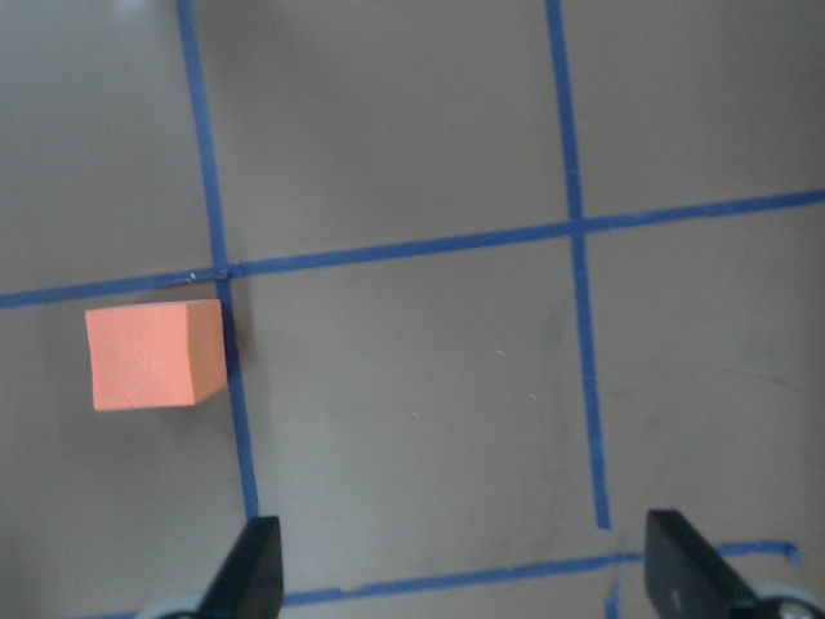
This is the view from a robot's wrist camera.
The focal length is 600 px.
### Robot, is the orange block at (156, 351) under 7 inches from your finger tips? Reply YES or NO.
NO.

